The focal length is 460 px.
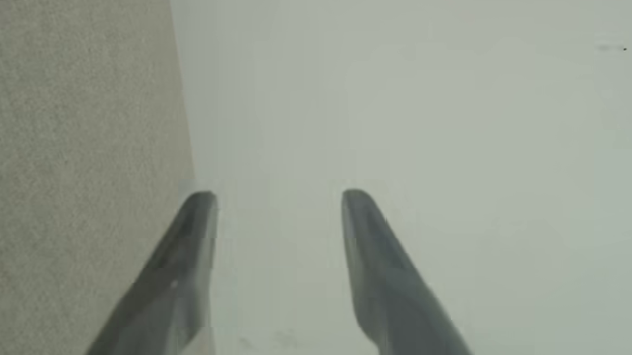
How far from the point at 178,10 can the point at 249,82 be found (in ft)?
0.413

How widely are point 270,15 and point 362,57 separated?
12.9 cm

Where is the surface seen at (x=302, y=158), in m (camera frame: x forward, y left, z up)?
(0.680, 0.022, 0.028)

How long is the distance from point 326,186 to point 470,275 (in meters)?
0.320

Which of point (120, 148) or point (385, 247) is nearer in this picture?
point (385, 247)

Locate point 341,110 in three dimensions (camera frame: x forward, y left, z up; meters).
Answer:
(0.635, -0.035, 0.094)

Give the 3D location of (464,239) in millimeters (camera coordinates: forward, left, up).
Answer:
(767, -245, -103)

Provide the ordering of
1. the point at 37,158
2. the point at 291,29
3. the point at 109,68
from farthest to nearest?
the point at 291,29, the point at 109,68, the point at 37,158

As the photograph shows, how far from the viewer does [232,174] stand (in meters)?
0.697

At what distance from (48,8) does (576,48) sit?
60.5cm

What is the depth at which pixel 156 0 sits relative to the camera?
0.308m

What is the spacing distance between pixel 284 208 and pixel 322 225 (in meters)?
0.072

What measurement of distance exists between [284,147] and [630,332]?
2.544 feet

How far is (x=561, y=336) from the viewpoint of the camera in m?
0.898

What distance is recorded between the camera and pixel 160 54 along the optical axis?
322mm

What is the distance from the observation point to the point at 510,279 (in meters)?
0.818

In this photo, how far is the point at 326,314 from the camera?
0.884 meters

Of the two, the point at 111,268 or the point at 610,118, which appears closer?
the point at 111,268

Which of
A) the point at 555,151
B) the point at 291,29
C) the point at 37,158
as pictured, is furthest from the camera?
the point at 555,151

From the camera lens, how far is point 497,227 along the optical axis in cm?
75.0

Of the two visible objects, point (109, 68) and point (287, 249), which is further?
point (287, 249)

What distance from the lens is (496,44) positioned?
1.912ft

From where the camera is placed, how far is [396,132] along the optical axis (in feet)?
2.147
